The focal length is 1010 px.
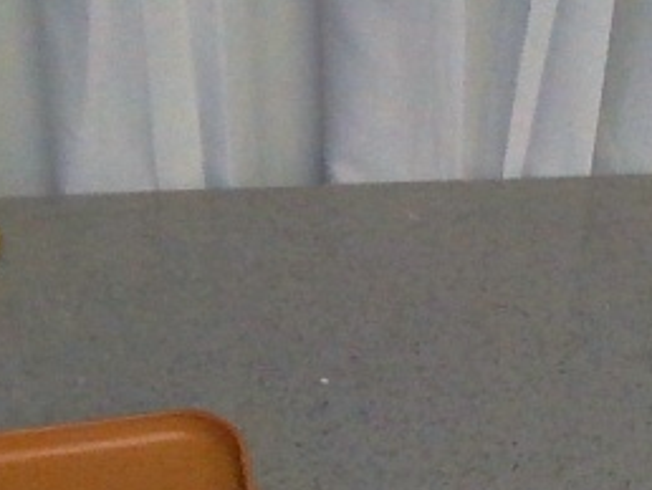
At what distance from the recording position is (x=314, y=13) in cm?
65.3

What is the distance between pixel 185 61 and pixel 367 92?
0.388ft

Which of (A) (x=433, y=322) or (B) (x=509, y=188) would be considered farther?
(B) (x=509, y=188)

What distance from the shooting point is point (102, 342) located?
541 mm

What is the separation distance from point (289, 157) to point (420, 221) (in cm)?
10.9

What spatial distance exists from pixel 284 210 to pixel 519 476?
281 mm

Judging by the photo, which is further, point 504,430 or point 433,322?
point 433,322

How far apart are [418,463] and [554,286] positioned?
0.18 metres

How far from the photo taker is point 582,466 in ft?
1.50

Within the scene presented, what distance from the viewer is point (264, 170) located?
2.330 feet

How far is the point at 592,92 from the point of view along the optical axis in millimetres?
662

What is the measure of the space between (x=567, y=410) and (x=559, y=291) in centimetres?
11.0

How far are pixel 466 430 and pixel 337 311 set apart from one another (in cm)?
12.0

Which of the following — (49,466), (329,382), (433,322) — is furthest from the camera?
(433,322)

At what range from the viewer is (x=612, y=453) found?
0.46 metres

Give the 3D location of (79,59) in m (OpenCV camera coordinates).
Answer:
(-0.155, -0.116, 0.641)

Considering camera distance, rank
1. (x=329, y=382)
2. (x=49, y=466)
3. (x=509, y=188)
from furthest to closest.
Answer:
(x=509, y=188) → (x=329, y=382) → (x=49, y=466)

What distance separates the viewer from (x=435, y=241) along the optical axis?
63.7 centimetres

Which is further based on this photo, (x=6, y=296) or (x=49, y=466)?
(x=6, y=296)

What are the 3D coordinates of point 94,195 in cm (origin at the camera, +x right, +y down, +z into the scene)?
(-15.9, -3.3, 69.4)

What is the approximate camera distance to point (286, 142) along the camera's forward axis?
27.61 inches

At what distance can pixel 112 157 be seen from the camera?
2.245 ft

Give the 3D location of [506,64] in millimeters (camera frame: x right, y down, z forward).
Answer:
(115, -114, 652)
